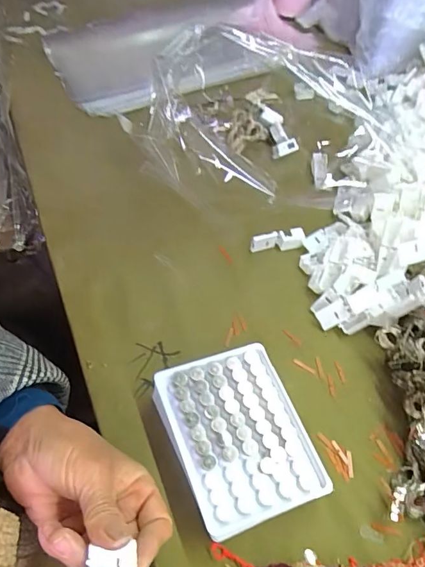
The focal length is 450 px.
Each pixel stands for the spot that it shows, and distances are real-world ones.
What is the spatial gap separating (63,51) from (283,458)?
0.655m

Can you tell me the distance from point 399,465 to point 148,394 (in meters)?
0.212

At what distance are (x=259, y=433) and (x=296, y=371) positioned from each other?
3.63 inches

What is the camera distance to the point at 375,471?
33.4 cm

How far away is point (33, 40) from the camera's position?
72.4 cm

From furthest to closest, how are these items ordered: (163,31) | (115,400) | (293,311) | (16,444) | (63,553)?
1. (163,31)
2. (293,311)
3. (115,400)
4. (16,444)
5. (63,553)

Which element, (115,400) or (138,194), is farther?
(138,194)

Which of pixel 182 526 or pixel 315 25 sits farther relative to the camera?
pixel 315 25

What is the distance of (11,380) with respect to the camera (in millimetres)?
298

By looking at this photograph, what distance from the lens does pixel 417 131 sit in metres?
0.576

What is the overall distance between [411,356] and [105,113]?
0.471 meters

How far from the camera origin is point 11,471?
0.270 meters

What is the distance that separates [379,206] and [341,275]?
0.332 feet

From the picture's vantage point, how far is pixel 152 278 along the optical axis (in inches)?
17.84

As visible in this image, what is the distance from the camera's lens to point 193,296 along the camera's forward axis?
444 millimetres

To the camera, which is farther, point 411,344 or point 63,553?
point 411,344

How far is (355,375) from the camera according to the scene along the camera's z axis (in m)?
0.396

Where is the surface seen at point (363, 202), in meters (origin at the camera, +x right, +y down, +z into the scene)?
(0.159, -0.079, 0.498)

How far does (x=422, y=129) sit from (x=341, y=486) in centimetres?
43.8

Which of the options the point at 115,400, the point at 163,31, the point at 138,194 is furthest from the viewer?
the point at 163,31

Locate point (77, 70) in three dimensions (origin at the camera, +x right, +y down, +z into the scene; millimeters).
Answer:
(-187, -283, 682)

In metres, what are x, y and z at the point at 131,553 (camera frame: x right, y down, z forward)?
(-0.046, 0.155, 0.230)

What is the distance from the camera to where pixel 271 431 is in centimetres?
31.8
